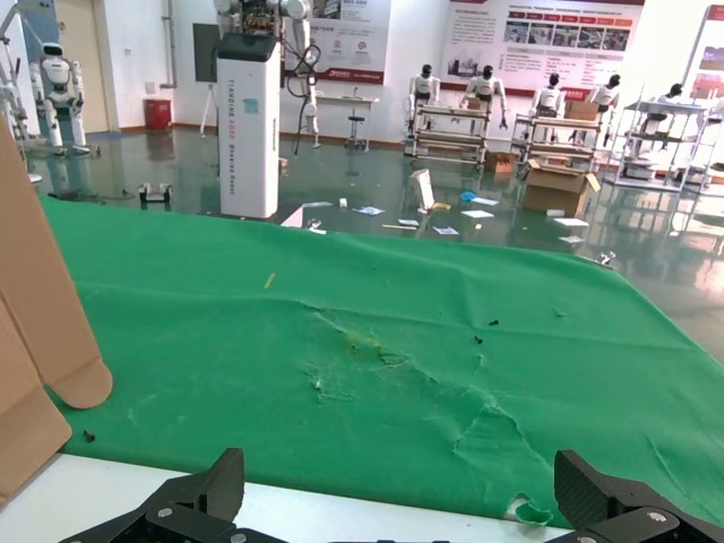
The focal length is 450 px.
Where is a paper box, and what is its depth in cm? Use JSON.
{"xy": [499, 163], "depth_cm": 657.5}
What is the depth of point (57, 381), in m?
0.357
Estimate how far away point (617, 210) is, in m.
4.743
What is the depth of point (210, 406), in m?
0.374
